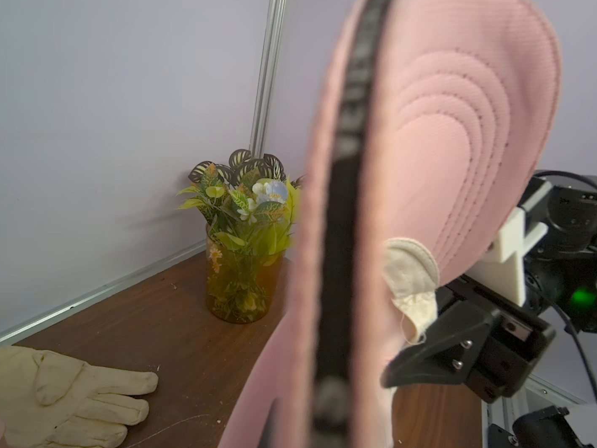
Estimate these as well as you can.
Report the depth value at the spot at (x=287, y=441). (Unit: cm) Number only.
6.2

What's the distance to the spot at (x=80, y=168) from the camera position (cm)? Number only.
44.5

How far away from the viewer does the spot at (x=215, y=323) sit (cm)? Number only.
54.7

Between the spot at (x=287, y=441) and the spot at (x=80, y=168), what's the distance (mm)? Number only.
530

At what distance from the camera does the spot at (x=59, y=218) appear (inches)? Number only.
17.5

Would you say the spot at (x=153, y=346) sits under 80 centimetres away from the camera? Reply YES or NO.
YES.

